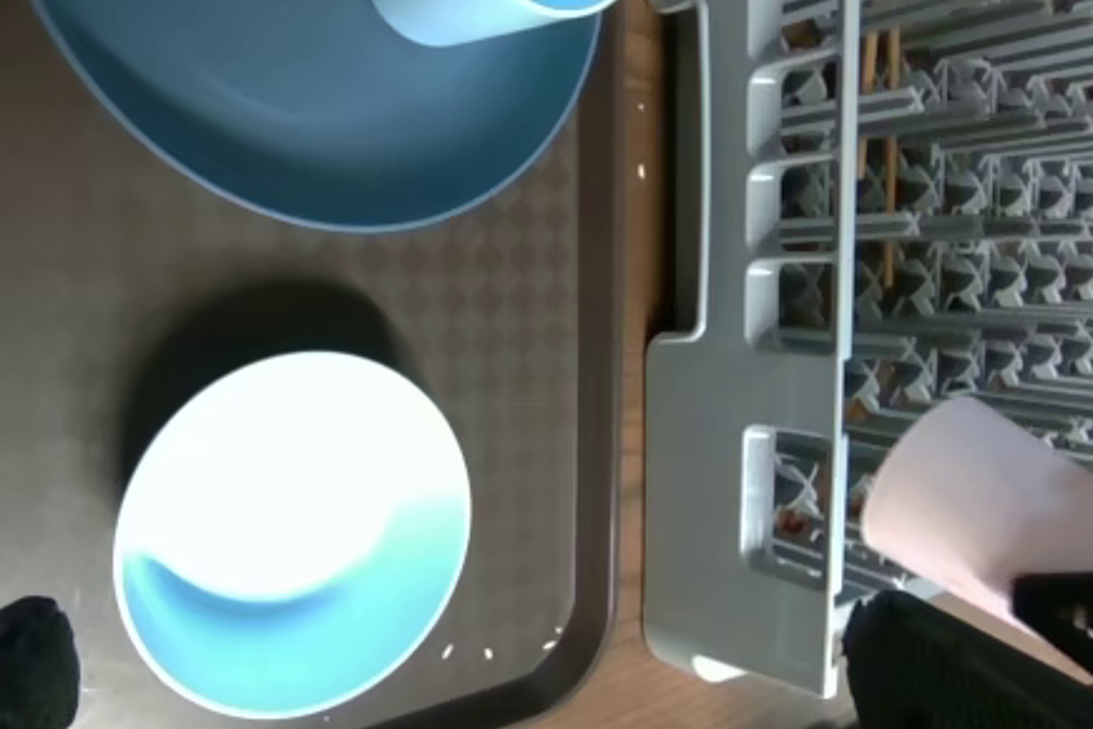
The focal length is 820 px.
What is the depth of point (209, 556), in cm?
28.9
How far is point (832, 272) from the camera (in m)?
0.320
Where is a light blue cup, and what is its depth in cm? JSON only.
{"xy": [295, 511], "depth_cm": 30.3}
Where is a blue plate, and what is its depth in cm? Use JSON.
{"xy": [353, 129], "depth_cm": 30.2}
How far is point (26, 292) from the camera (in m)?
0.257
